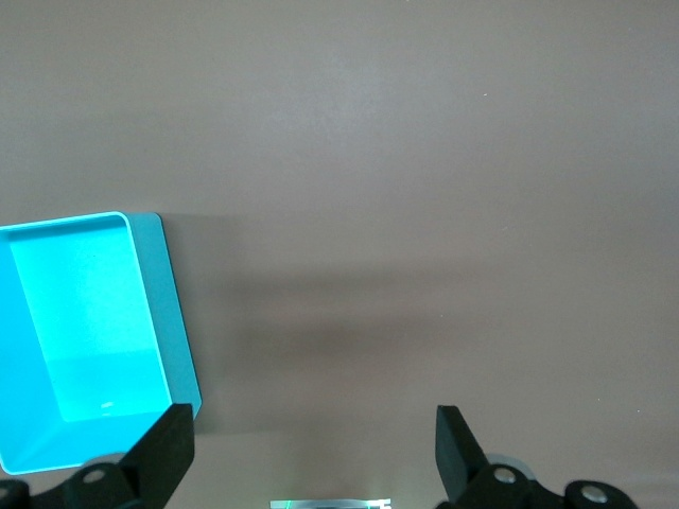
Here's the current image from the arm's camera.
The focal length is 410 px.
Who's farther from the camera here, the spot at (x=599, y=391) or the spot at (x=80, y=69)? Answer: The spot at (x=599, y=391).
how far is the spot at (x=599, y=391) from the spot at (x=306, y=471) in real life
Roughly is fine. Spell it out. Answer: Nineteen inches.
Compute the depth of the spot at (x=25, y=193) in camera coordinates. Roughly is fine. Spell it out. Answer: Twenty-two inches.
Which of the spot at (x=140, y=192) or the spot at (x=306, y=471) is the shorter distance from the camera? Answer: The spot at (x=140, y=192).
